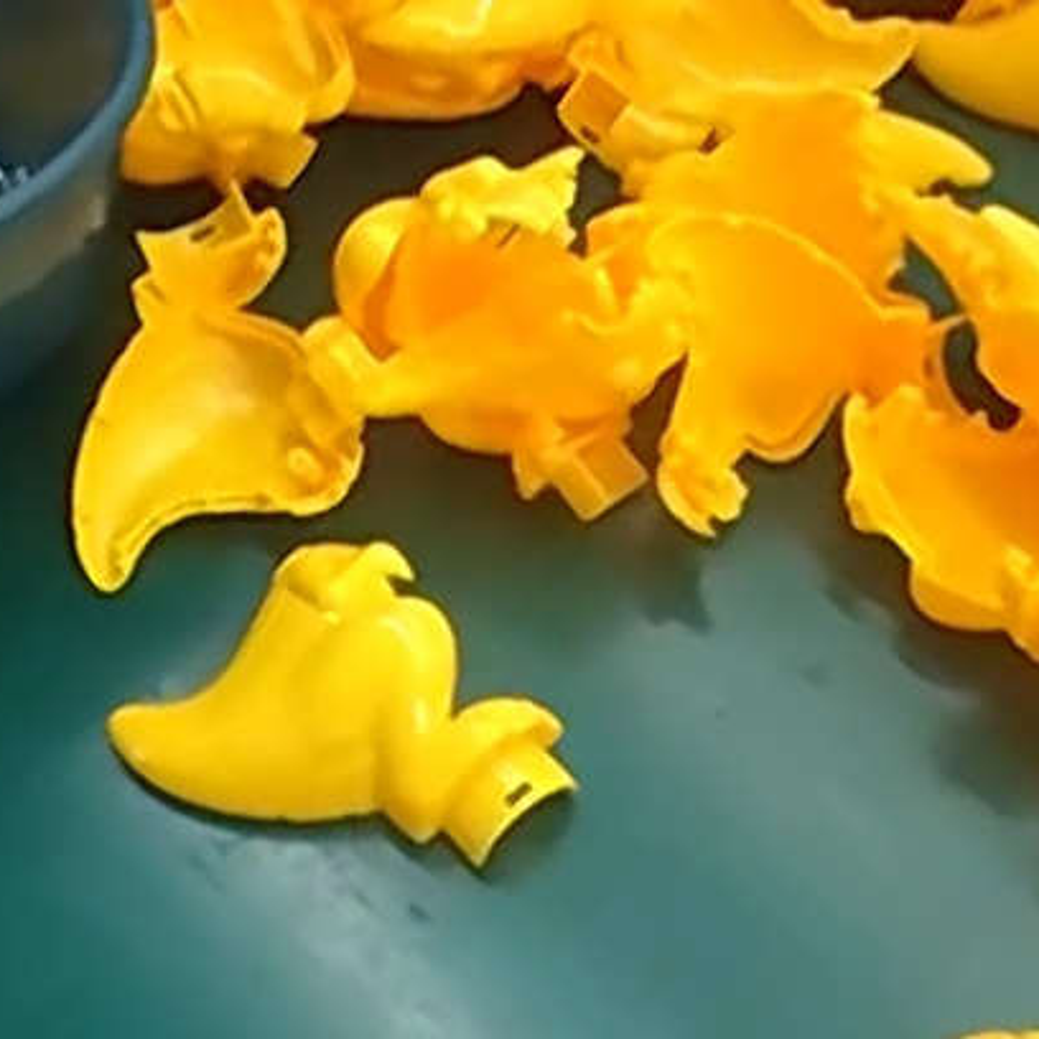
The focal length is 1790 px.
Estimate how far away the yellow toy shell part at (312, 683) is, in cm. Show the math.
Edge pixels: (258, 606), (486, 860)
True size ~ 5.9 cm
Size in pixels = sqrt((486 - 258)**2 + (860 - 606)**2) = 341 px
Distance = focal length * true size / size in pixels = 1790 * 5.9 / 341 = 31.0 cm
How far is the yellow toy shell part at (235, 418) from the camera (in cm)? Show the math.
Edge pixels: (195, 220), (309, 516)
True size ~ 6.2 cm
Size in pixels = sqrt((309 - 195)**2 + (516 - 220)**2) = 317 px
Distance = focal length * true size / size in pixels = 1790 * 6.2 / 317 = 35.0 cm
